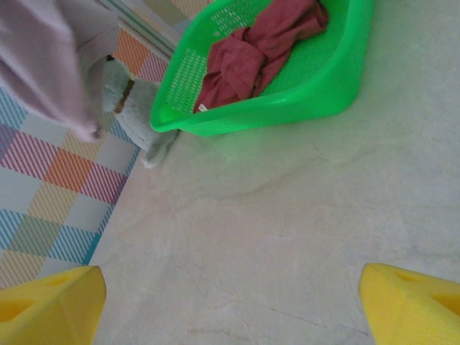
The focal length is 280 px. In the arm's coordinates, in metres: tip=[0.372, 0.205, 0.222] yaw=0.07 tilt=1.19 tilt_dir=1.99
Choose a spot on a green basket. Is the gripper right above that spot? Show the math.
Green basket: pixel (287, 93)
Where the gripper would land: (404, 329)
Offset right in the picture: about -0.015 m
Offset up in the picture: about 0.201 m
Picture right, in the arm's axes = (cos(yaw), sin(yaw)) = (cos(0.07), sin(0.07)) = (0.998, 0.070)
Picture up, in the arm's axes = (-sin(yaw), cos(yaw)) = (-0.070, 0.998)
Move = offset right * picture right + offset up * picture up = -0.015 * (0.998, 0.070) + 0.201 * (-0.070, 0.998) = (-0.029, 0.200) m
Target = tip + move = (0.372, 0.205) + (-0.029, 0.200) = (0.343, 0.405) m
Length of the move = sqrt((-0.029)^2 + 0.200^2) = 0.202 m
Lined up (within 0.02 m)? 0.202 >= 0.02, so no
